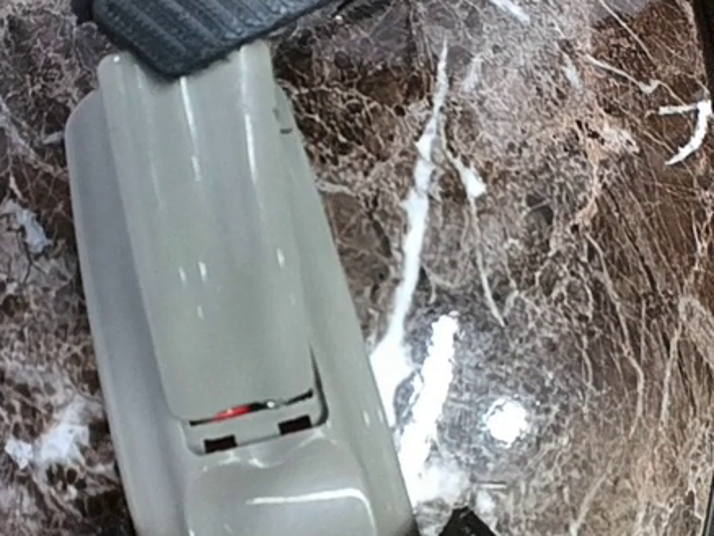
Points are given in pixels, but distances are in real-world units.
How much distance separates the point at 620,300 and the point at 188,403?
12.0cm

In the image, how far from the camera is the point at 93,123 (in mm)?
101

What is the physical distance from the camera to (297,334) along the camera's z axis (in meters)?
0.08

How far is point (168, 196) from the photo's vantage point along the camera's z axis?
0.232ft

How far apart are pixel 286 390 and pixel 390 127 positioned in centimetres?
8.2

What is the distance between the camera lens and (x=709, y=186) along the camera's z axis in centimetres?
17.6

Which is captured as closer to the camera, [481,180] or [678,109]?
[481,180]

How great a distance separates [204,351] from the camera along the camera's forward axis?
0.08m

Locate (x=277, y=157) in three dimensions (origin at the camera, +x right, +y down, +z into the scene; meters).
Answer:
(-0.011, -0.015, 0.075)

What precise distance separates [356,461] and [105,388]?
4.6 centimetres

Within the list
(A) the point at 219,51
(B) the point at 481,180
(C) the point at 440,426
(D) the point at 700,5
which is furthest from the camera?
(D) the point at 700,5

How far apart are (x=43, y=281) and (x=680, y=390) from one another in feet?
0.55

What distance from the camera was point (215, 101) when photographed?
0.07 metres

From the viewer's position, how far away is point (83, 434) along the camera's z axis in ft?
0.32

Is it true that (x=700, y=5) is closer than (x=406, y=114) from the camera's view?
No

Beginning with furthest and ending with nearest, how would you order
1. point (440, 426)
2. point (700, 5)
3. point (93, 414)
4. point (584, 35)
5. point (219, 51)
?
point (700, 5) → point (584, 35) → point (440, 426) → point (93, 414) → point (219, 51)

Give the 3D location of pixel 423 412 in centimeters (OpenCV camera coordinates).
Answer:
(1.5, 3.2, 11.9)

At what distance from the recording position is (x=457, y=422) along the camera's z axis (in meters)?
0.12

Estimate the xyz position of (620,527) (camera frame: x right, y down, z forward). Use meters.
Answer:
(0.070, 0.066, 0.124)

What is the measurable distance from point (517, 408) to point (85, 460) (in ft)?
0.31

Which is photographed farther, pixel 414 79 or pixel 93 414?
pixel 414 79

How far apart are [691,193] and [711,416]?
7.5 centimetres

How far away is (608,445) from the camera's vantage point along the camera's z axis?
0.428 ft
